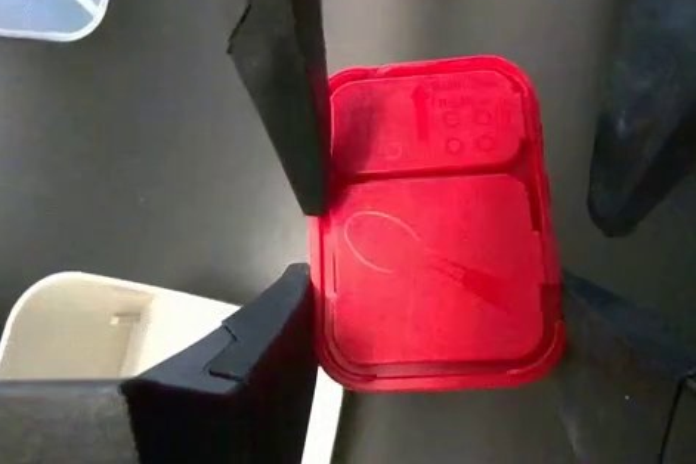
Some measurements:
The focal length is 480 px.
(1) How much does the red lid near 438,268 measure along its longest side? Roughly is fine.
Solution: 3 inches.
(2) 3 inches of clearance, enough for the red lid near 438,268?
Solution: Yes.
